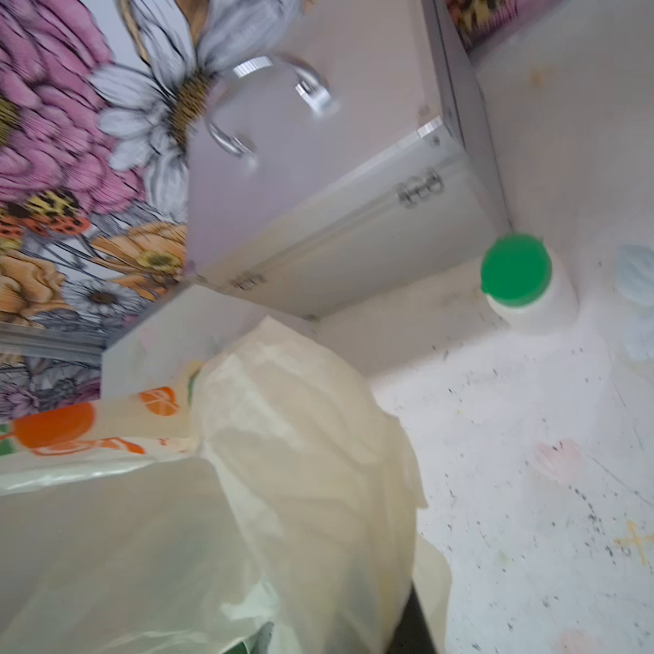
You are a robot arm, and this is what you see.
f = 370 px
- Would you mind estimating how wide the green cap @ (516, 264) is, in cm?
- I'd put it at 4.0 centimeters.
